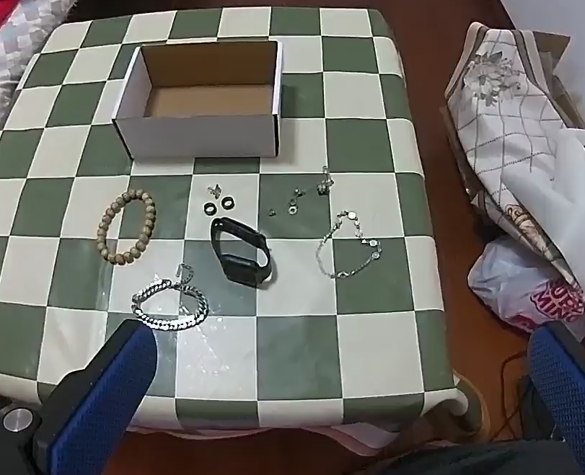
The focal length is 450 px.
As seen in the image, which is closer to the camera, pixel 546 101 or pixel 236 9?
pixel 236 9

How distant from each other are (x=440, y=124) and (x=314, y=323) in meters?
0.86

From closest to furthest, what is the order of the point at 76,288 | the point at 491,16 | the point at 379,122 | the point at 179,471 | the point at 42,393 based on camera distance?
the point at 42,393 < the point at 76,288 < the point at 379,122 < the point at 179,471 < the point at 491,16

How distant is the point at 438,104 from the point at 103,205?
953 millimetres

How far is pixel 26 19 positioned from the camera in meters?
0.63

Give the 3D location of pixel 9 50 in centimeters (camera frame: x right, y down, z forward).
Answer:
(-49.3, -29.8, 59.6)

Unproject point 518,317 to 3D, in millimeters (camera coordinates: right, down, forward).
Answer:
(429, 163, 769)

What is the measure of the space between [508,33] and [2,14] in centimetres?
101.2

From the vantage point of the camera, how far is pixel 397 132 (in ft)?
1.69

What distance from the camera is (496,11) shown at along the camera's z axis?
49.93 inches

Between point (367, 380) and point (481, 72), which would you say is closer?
point (367, 380)

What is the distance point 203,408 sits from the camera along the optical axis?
0.38 m

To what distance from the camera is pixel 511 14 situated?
1.19 m

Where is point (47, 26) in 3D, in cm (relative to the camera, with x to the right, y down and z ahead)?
(-46.8, -37.2, 66.5)

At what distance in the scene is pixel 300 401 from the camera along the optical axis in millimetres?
383

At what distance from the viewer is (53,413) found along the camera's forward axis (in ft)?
0.24

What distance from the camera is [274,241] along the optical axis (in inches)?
17.88

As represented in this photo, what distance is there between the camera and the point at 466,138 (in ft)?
2.75

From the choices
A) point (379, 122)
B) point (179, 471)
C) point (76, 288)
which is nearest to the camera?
point (76, 288)

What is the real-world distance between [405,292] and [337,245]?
0.273 ft

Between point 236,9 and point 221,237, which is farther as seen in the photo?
point 236,9

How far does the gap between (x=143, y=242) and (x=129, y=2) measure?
1.29 metres

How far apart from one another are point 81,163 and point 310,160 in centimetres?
28.2
